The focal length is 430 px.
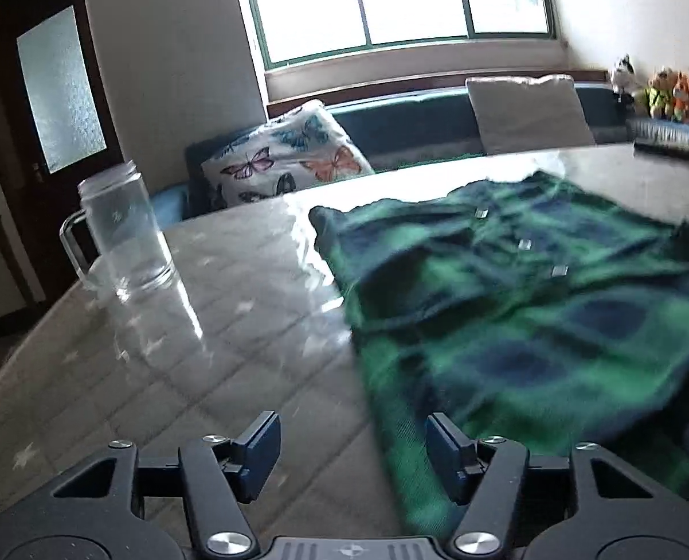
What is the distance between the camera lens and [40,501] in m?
0.060

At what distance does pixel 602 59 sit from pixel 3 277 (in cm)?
405.2

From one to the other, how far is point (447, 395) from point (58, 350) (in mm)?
394

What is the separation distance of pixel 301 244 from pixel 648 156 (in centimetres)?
63.9

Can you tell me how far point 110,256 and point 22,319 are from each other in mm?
2633

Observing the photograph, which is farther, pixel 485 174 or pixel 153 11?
pixel 153 11

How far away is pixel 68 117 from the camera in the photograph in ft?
7.010

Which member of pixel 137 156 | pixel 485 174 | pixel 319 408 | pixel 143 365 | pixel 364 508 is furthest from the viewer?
pixel 137 156

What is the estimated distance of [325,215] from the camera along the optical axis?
0.451 meters

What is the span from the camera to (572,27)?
2265mm

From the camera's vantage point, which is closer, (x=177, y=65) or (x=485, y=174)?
(x=485, y=174)

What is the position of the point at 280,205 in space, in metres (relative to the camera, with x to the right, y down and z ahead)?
(-0.097, -0.115, 0.645)

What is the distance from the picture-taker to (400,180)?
25.36 inches

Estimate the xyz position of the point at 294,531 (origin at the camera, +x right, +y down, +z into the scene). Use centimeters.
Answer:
(-2.3, 11.1, 16.7)

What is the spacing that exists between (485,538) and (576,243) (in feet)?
1.185

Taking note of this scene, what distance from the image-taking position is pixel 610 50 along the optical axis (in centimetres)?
197.6

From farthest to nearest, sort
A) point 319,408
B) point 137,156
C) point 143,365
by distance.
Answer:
point 137,156 → point 143,365 → point 319,408

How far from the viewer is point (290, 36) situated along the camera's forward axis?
8.120 ft

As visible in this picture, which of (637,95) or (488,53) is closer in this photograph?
(637,95)

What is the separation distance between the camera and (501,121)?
72.55 inches

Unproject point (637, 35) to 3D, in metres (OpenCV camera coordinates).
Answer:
(1.612, -1.424, 1.689)

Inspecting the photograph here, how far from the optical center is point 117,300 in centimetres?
45.2

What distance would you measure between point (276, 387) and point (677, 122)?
7.576ft
